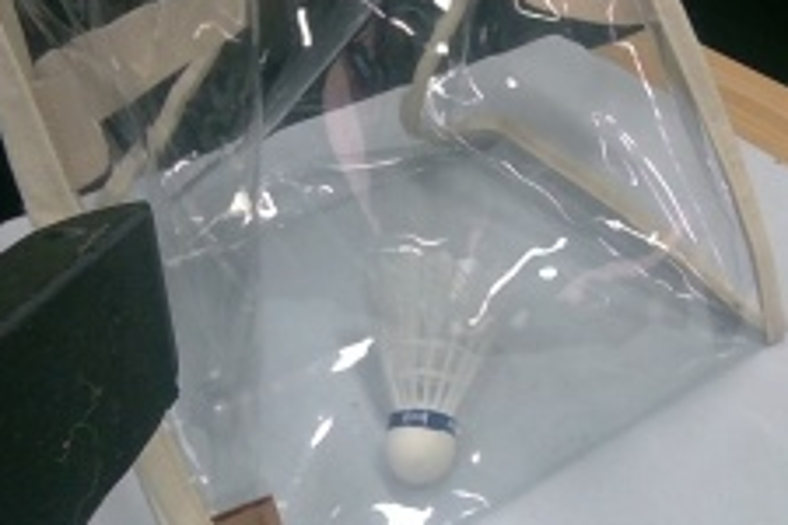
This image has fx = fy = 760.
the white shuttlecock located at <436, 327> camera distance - 13 inches
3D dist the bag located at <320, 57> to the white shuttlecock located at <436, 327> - 5 inches
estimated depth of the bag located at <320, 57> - 14 inches
